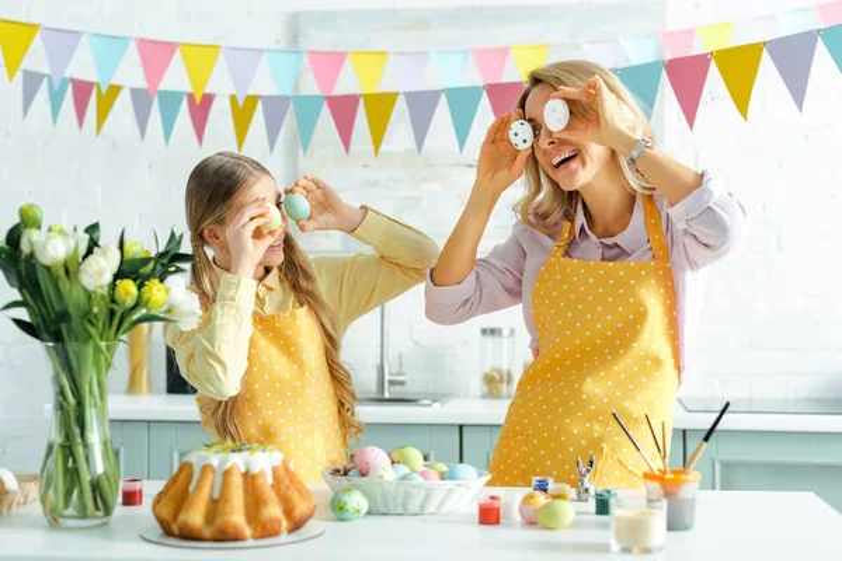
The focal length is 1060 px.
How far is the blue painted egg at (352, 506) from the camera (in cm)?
151.0
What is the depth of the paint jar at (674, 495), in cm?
144.8
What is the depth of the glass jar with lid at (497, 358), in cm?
334.0
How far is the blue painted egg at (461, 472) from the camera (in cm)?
158.4
